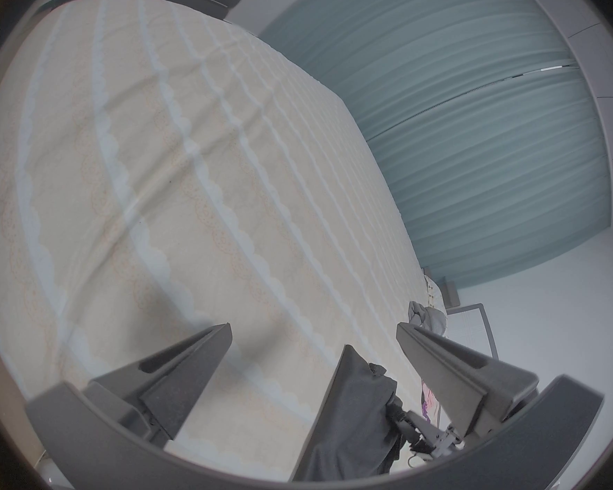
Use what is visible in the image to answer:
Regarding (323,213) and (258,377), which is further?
(323,213)

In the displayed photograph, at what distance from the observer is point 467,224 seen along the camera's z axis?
1.200 metres

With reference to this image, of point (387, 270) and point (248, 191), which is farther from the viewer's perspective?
point (387, 270)

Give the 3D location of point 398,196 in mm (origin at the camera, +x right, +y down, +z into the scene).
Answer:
(775, -407, 1390)

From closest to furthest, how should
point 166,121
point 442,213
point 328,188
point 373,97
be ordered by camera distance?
point 166,121
point 328,188
point 373,97
point 442,213

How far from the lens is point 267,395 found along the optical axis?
135 millimetres

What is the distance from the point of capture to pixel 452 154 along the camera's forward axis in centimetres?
103.8

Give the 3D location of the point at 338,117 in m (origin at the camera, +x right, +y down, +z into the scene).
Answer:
(0.136, -0.563, 0.680)

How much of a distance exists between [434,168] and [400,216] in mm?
558

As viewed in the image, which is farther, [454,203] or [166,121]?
[454,203]

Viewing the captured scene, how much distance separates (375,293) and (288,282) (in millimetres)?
256

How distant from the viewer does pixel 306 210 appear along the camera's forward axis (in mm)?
264

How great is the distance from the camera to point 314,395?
6.73 inches

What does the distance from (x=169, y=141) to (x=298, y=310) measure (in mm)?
217

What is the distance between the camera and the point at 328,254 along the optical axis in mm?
276

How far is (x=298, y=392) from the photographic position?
0.519 feet

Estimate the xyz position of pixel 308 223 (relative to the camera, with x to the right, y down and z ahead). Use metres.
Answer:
(0.002, -0.031, 0.258)

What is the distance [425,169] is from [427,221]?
45.5cm

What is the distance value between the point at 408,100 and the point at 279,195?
1513 mm

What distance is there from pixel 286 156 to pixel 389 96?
143.2cm

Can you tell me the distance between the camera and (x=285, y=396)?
0.479 ft

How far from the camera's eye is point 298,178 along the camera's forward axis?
272 mm

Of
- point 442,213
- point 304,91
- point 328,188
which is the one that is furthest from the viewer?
point 442,213
